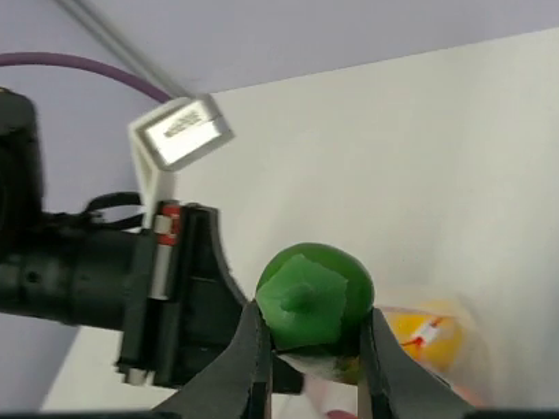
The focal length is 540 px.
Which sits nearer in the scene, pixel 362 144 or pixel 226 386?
pixel 226 386

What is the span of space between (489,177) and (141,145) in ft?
1.373

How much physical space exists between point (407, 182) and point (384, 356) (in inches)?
21.92

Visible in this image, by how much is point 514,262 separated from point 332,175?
28.4 cm

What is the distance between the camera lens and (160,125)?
0.283m

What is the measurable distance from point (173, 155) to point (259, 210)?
490 millimetres

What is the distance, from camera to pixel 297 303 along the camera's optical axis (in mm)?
118

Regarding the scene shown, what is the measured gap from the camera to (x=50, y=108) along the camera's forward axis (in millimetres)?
906

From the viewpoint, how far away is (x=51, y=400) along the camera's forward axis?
82.5cm

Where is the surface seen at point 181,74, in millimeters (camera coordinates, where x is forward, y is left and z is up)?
(1023, 177, 246)

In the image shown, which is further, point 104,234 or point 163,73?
point 163,73

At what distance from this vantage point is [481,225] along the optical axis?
21.60 inches

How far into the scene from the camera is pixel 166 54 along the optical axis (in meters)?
0.985

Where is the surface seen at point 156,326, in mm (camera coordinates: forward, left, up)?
(288, 65, -62)

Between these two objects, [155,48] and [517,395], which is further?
[155,48]

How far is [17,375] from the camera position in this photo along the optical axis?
0.860 metres

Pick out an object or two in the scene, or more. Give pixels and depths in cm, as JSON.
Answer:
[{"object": "green veggie", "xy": [314, 290], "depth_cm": 12.0}]

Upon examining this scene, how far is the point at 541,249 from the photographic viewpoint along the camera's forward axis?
1.627 ft
